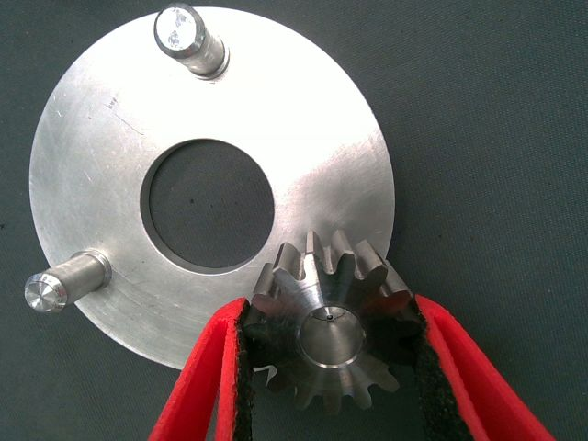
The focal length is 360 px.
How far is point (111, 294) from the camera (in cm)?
13.4
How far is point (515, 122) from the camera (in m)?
0.12
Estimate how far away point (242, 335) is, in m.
0.08
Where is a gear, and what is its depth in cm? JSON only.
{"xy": [322, 300], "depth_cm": 8.0}
